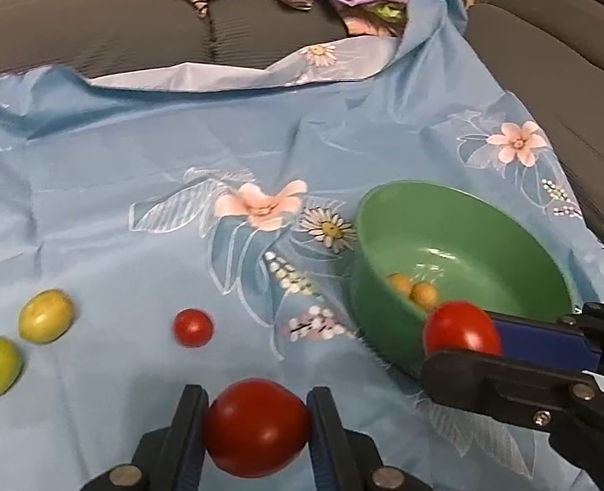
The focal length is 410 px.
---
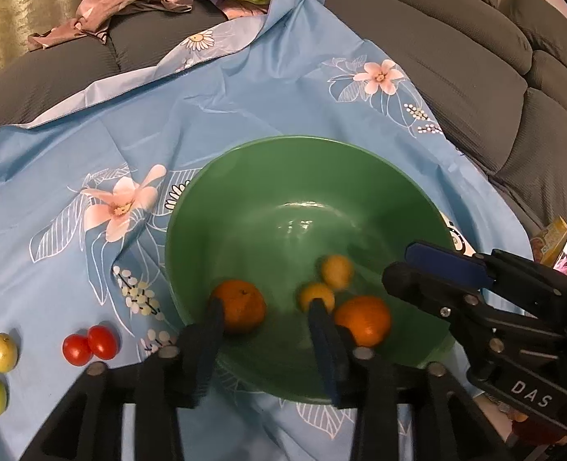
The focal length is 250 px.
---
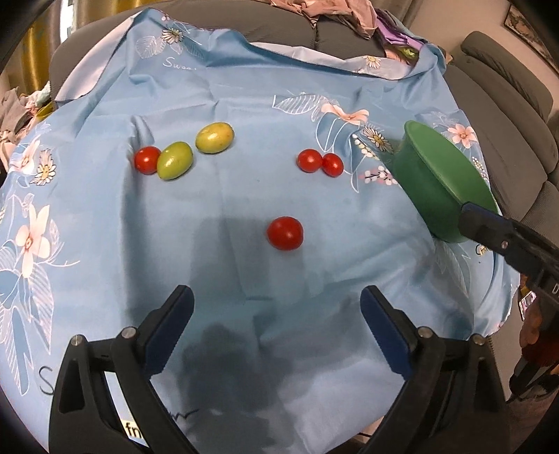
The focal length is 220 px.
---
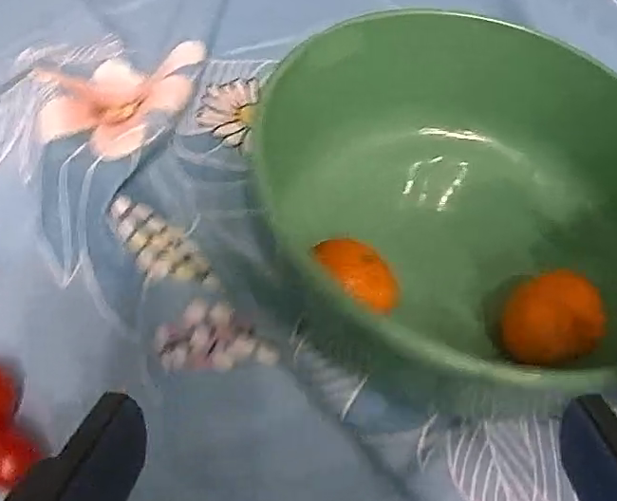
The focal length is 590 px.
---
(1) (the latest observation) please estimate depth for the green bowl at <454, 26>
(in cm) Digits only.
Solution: 27.9
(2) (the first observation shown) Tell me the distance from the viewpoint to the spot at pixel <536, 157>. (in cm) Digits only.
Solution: 64.3
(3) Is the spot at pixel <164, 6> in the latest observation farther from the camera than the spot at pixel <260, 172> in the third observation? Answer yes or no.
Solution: yes
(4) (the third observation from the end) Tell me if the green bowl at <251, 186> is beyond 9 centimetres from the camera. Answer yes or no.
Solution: yes
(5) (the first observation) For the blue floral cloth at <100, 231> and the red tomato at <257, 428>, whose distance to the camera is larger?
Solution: blue floral cloth
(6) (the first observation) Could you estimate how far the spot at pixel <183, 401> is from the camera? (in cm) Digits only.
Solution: 10.0
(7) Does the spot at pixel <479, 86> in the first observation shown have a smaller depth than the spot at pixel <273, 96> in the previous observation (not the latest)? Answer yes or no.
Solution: no
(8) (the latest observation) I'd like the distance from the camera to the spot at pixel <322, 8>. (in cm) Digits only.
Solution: 40.8
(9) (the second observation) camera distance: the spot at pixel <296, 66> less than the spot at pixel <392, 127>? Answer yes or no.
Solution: no
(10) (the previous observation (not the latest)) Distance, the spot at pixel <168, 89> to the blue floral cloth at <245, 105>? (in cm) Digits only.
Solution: 13.2
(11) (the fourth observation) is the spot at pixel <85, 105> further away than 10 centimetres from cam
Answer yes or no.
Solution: yes
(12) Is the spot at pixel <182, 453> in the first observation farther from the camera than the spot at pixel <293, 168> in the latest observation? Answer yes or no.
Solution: no
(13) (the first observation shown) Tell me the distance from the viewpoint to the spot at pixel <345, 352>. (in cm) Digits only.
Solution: 26.9
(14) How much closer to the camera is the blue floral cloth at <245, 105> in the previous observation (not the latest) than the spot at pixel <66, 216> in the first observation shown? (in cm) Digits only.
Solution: 7.4
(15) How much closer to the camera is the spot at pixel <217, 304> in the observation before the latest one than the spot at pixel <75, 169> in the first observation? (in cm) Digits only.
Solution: 27.0
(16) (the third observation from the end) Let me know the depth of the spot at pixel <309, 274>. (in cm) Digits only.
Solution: 22.0
